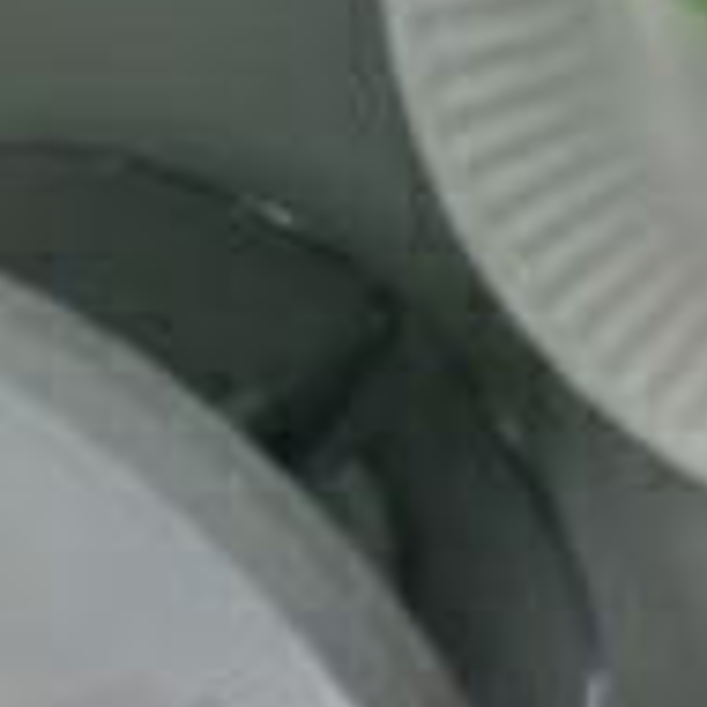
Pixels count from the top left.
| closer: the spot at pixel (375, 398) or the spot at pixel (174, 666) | the spot at pixel (174, 666) |
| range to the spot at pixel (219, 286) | 9.4in |
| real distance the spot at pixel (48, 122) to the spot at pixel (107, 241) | 1.2in |
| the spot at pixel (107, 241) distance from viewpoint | 9.9in |
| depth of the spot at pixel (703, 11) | 7.3in |
